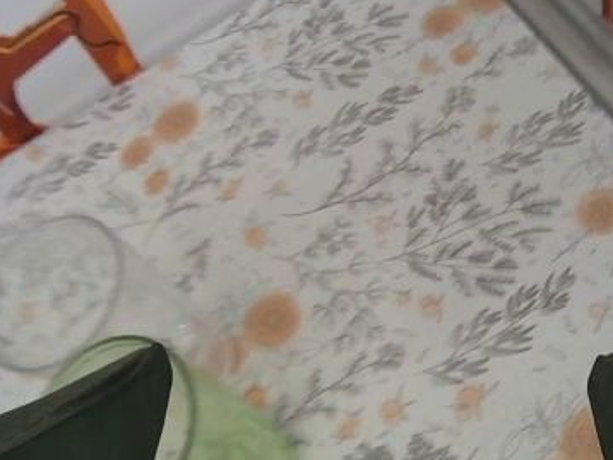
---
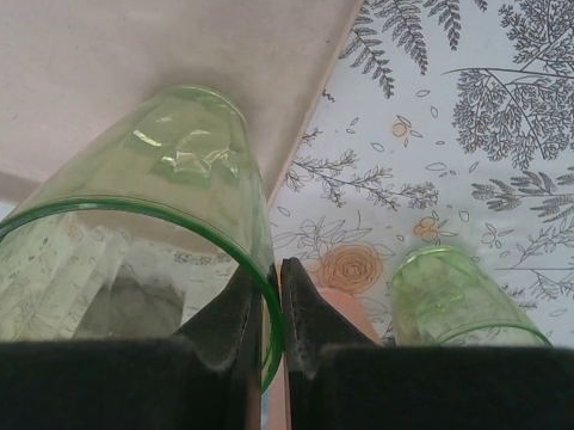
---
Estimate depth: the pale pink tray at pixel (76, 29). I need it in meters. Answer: approximately 0.210 m
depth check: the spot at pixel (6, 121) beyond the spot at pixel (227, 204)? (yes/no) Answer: yes
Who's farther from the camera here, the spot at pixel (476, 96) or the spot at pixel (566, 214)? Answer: the spot at pixel (566, 214)
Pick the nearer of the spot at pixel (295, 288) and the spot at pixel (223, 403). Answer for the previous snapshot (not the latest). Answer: the spot at pixel (223, 403)
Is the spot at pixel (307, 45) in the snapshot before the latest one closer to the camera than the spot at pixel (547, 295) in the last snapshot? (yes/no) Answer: no
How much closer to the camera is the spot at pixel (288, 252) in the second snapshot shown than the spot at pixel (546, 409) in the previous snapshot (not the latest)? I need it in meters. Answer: 0.077 m
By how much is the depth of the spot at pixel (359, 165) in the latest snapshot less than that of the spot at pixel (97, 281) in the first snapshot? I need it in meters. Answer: 0.081 m
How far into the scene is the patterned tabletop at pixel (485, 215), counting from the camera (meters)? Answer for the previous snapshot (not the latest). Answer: approximately 0.427 m
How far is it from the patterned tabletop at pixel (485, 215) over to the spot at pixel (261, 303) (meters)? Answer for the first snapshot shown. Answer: approximately 0.161 m
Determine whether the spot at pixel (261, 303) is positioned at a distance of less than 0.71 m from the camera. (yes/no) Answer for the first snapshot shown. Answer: yes
